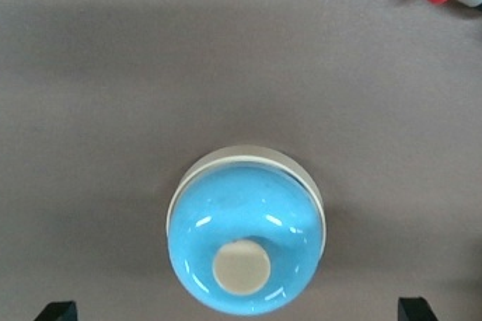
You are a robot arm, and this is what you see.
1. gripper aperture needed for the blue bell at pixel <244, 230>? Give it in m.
~0.059 metres.
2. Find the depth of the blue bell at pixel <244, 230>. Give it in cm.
~18.9 centimetres.
